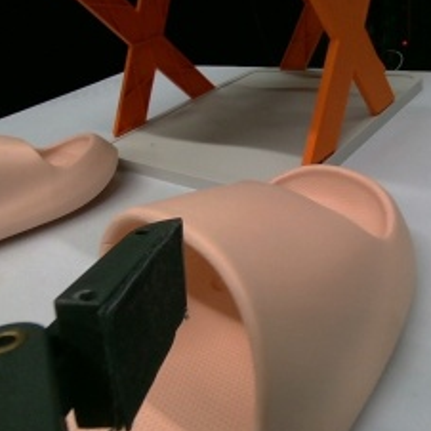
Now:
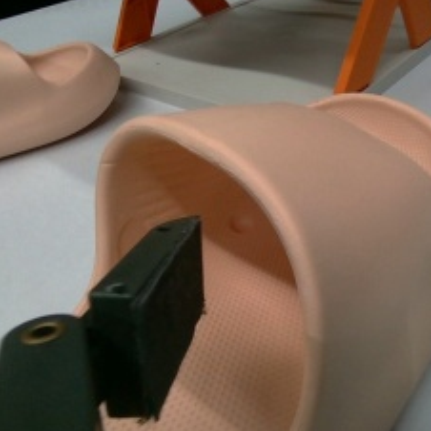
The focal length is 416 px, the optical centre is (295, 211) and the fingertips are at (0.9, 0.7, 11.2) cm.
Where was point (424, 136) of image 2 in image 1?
[370, 198]
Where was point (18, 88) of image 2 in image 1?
[30, 173]
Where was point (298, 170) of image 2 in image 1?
[247, 241]
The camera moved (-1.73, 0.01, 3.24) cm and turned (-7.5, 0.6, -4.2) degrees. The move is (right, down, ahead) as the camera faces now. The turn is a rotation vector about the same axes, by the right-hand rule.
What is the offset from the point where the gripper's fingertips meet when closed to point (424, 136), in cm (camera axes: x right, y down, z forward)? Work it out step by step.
In image 1: (370, 198)
Lens distortion: small
Without the rotation = (370, 198) rotated by (7.5, -0.6, 4.2) degrees = (369, 149)
Parallax in x = 369 - 424 = -55 px
Pixels from centre = 369 - 295 = 74 px
Depth = (focal length * move right - pixels from centre * move ahead) / parallax = (416 * (-1.73) - 74 * 3.24) / (-55) = (-719.68 - 239.76) / (-55) = -959.44 / (-55) = 17.4 cm
Right of the camera = (x - centre x) * depth / focal length = (424 - 295) * 17.4 / 416 = 5.4 cm
Down from the camera = (y - centre y) * depth / focal length = (136 - 211) * 17.4 / 416 = -3.1 cm
Offset = (right, down, depth) - fingertips = (5.4, -3.1, 17.4) - (0.9, 0.7, 11.2) = (4.5, -3.8, 6.2) cm
Between the fingers? no
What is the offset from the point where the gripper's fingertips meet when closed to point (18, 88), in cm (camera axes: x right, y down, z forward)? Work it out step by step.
In image 1: (30, 173)
Lens distortion: small
Without the rotation = (30, 173) rotated by (7.5, -0.6, 4.2) degrees = (23, 96)
Parallax in y = 96 - 88 = 8 px, too small to triangulate
Estimated depth ≈ 25.0 cm
Right of the camera ≈ -16.8 cm
Down from the camera ≈ -7.5 cm
Offset = (right, down, depth) - fingertips = (-16.8, -7.5, 25.0) - (0.9, 0.7, 11.2) = (-17.7, -8.2, 13.8) cm
Between the fingers? no
